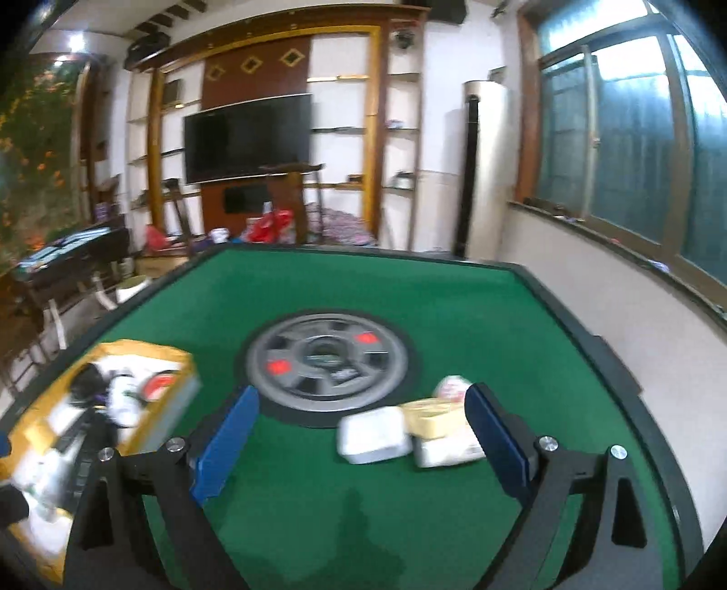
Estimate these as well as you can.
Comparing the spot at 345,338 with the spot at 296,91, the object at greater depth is the spot at 296,91.
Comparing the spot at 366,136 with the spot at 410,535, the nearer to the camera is the spot at 410,535.
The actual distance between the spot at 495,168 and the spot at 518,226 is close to 1.4ft.
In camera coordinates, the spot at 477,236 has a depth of 5.8ft.
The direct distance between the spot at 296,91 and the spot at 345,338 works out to 7.2ft.
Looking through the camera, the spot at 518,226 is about 5.5ft away.
